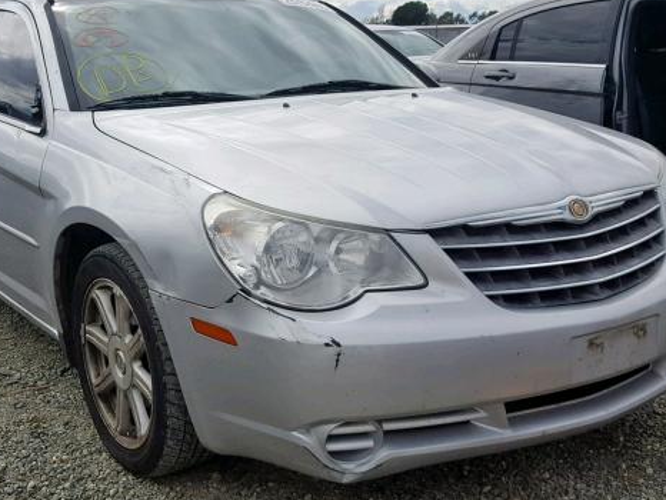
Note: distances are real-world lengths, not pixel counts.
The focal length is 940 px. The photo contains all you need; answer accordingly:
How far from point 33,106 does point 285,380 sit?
1.67m

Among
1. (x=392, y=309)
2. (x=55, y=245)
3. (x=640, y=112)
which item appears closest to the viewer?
(x=392, y=309)

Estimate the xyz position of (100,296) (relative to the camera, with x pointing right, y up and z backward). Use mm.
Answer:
(-722, -144, -2902)

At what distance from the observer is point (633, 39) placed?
5.37 meters

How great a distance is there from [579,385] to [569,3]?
12.6ft

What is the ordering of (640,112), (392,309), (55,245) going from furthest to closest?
(640,112) → (55,245) → (392,309)

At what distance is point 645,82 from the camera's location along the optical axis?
5428mm

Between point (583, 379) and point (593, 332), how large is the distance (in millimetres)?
129

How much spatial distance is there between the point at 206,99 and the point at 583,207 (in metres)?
1.41

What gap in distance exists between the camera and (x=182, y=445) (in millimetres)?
2684

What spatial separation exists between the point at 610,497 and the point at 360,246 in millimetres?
1100

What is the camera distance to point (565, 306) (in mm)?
2477

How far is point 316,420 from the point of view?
232 cm

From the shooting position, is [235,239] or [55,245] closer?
[235,239]

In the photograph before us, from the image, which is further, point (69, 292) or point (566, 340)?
point (69, 292)

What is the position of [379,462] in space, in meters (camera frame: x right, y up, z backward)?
(0.12, -0.53, -2.34)

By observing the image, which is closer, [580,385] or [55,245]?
[580,385]

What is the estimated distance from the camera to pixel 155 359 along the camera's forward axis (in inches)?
103

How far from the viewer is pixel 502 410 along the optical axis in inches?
95.0

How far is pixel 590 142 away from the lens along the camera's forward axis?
10.2ft

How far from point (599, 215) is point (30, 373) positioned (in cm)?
238

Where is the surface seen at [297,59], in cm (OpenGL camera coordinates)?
(-14, 75, -372)

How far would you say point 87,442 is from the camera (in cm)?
319
